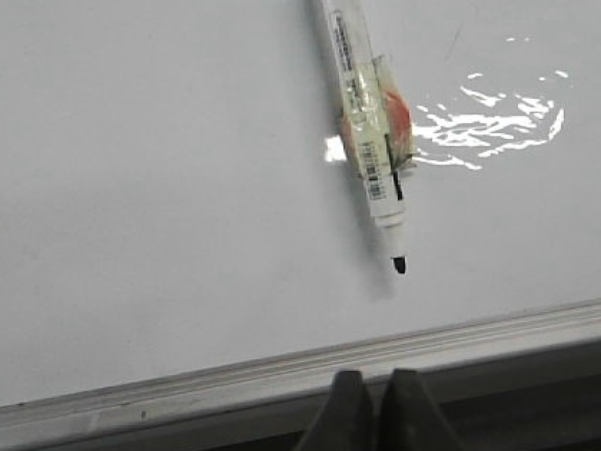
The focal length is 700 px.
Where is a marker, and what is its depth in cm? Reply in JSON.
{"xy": [361, 90], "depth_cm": 27.7}
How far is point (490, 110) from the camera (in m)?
0.310
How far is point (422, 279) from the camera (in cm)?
31.2
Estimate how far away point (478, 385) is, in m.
0.339
